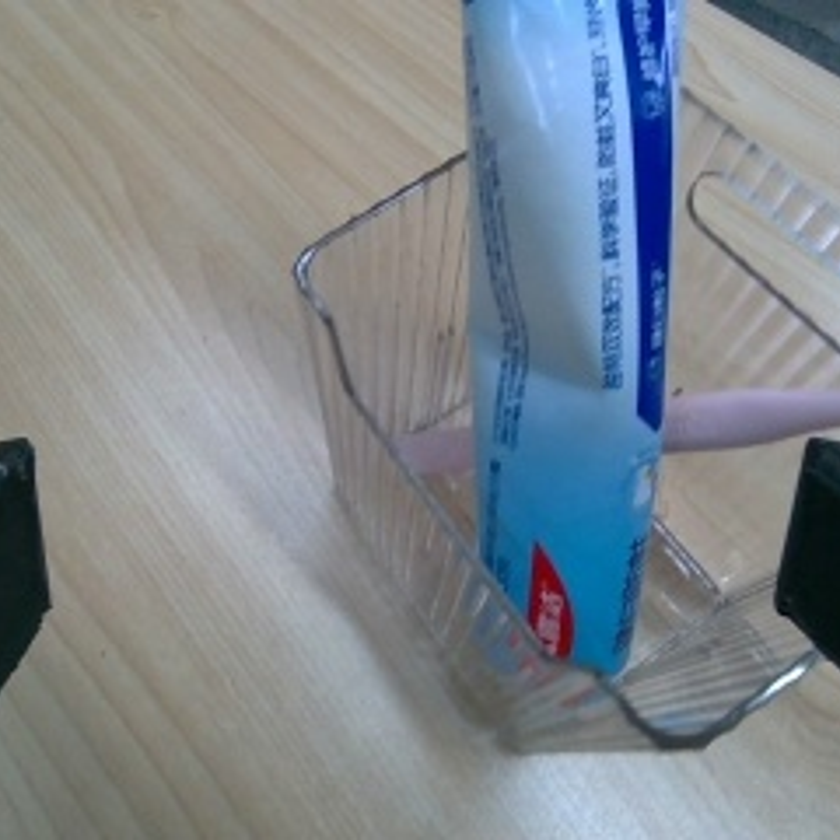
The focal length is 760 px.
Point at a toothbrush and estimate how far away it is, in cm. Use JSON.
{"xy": [722, 418], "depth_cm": 16.0}
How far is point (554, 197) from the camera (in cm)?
13.6
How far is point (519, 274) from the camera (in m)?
0.148
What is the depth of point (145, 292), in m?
0.278
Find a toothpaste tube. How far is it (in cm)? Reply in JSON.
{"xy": [572, 61], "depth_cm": 13.0}
